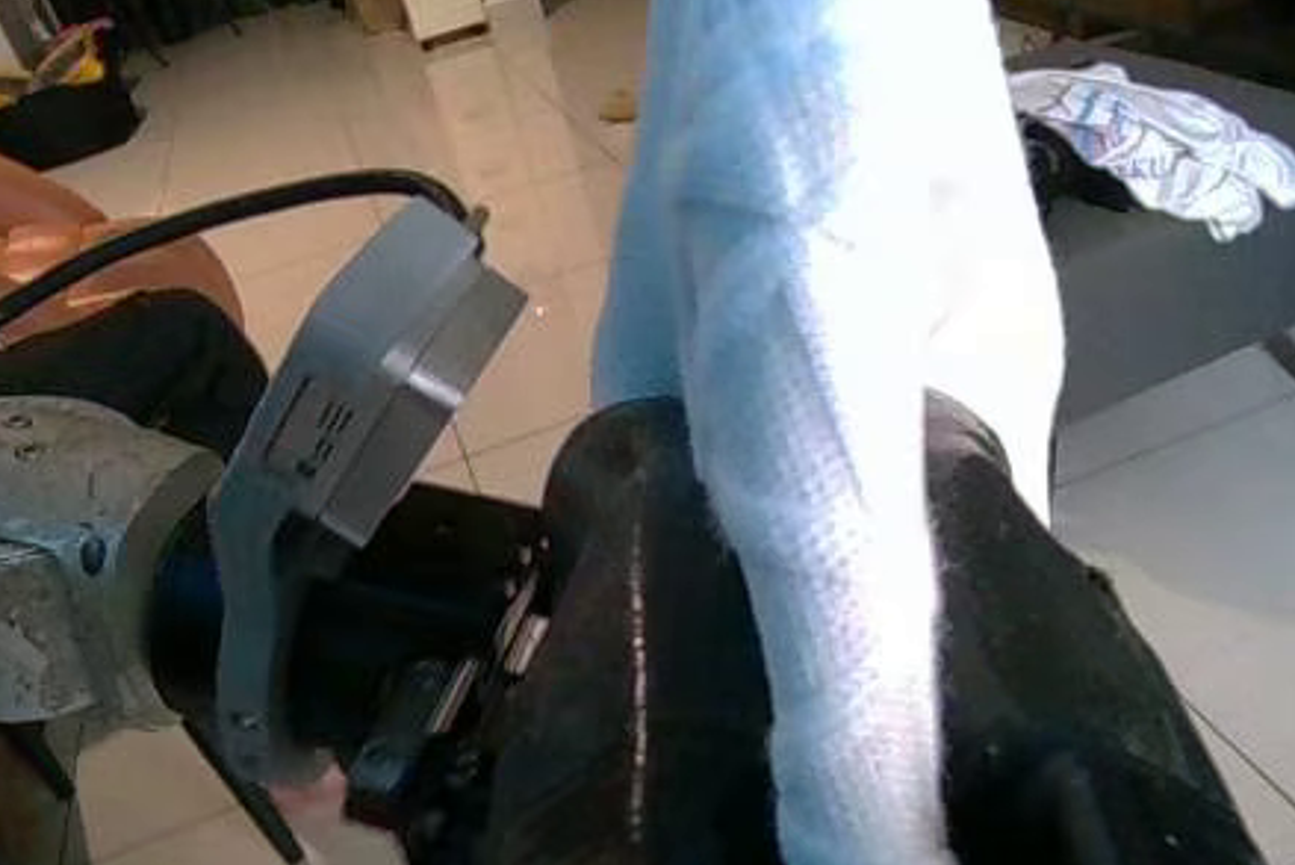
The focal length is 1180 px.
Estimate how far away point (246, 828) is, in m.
1.089
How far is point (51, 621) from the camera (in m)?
0.243
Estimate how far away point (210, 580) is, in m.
0.235
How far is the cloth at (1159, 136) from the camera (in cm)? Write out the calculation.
Physical size ≈ 9.9 cm
Edge pixels: (1133, 190), (1182, 92)
Size in pixels = √((1182 − 1133)² + (190 − 92)²) = 110 px
Depth = focal length × physical size / size in pixels = 1180 × 9.9 / 110 = 106.2 cm
